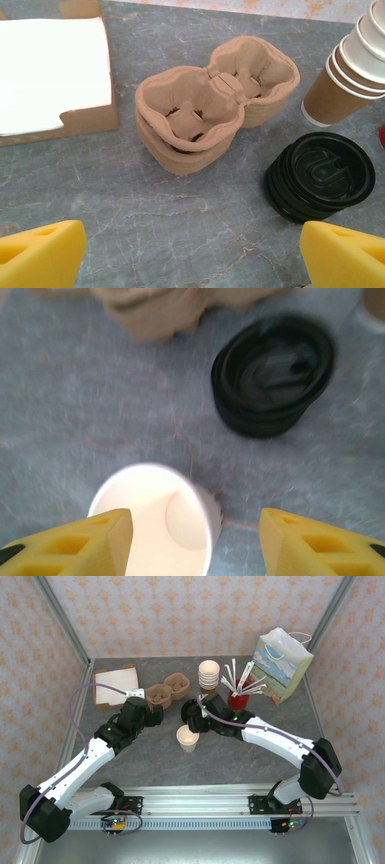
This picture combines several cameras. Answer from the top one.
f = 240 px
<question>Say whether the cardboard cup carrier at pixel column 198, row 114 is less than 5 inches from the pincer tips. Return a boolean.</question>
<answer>false</answer>
